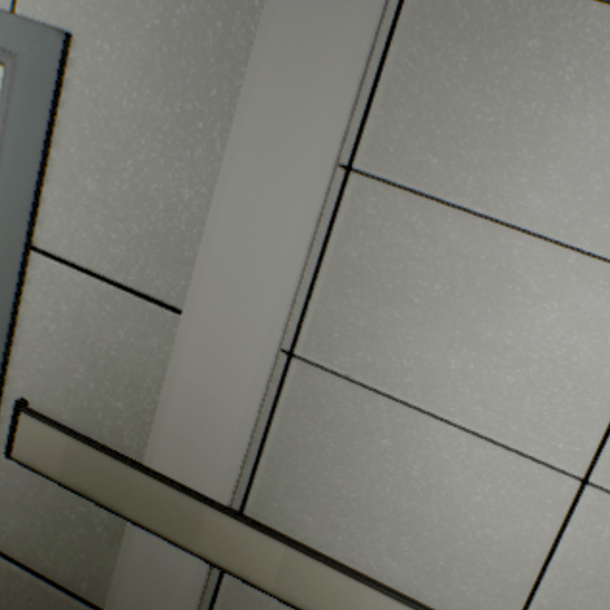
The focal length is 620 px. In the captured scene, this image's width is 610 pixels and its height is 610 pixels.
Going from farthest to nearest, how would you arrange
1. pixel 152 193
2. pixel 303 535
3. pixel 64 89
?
pixel 64 89
pixel 152 193
pixel 303 535

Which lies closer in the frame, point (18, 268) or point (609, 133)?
point (609, 133)

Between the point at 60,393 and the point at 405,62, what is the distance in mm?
1361

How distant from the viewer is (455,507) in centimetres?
146

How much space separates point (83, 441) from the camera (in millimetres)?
1896

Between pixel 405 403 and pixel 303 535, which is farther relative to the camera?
pixel 303 535

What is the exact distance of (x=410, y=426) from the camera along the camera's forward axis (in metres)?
1.51

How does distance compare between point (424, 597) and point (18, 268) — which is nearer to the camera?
point (424, 597)

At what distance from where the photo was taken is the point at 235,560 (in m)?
1.68

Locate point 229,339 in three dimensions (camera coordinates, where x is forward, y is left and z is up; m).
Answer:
(1.71, 0.19, -0.10)

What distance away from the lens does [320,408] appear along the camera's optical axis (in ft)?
5.32

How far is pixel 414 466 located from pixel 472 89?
90 cm

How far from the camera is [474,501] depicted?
1439 millimetres

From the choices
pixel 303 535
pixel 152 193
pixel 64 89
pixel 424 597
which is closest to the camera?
pixel 424 597

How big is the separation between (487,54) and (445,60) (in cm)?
10

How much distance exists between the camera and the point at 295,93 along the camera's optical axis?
1.63m

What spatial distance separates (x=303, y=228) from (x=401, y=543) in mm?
848

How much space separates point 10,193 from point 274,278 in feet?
2.82

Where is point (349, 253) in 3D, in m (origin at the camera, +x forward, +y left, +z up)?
(1.59, -0.12, 0.12)

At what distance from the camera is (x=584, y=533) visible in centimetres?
132

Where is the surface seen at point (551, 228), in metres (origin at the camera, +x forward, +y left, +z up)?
(1.38, -0.56, 0.17)

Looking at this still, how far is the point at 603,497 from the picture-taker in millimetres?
1307

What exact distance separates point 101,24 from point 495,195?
3.83ft
